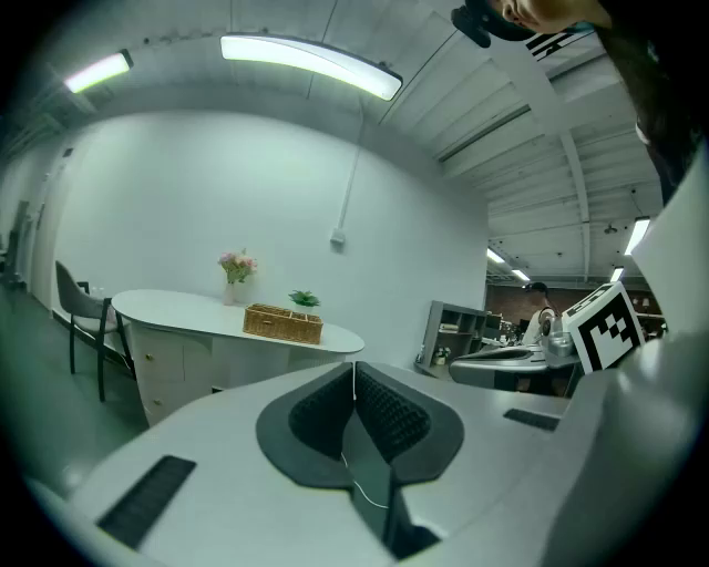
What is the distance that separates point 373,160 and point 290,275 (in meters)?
1.24

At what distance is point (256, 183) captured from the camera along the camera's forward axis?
99.4 centimetres

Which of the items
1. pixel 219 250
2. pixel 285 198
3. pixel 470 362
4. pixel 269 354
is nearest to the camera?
pixel 470 362

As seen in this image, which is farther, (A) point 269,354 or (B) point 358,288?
(B) point 358,288

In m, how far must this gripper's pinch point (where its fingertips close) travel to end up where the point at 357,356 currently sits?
1.30

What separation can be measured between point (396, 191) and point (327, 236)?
787 mm

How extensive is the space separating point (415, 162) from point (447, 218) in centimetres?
69.2

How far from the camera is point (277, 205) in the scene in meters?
1.06

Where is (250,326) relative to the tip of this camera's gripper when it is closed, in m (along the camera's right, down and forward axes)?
(-0.415, 0.121, 0.474)

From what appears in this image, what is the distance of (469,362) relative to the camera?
143 mm

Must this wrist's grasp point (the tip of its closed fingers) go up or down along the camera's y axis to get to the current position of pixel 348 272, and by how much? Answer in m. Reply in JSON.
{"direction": "up", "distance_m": 0.119}

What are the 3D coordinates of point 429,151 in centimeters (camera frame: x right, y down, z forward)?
(86.4, -152.4, 156.6)

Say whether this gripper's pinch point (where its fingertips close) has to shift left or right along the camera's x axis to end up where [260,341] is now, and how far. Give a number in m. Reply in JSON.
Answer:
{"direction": "left", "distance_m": 0.363}

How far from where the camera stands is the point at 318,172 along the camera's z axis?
1.15 m

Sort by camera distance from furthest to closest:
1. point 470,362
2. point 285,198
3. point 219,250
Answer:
point 285,198, point 219,250, point 470,362

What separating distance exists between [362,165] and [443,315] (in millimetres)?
1554

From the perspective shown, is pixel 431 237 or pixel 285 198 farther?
pixel 431 237

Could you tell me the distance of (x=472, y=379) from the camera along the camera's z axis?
135 mm

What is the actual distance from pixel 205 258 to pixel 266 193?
24.19 inches

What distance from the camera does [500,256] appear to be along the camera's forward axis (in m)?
2.75

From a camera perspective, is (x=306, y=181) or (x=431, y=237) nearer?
(x=306, y=181)

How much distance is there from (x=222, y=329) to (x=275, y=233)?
29.23 inches

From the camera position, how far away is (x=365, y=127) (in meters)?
1.28

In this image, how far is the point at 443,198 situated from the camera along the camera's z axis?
1.62m

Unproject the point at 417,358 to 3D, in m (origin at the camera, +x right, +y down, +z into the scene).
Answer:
(0.605, 0.749, 1.497)

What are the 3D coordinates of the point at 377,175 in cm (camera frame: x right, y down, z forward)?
(19.5, -93.9, 132.8)

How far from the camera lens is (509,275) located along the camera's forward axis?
3779 mm
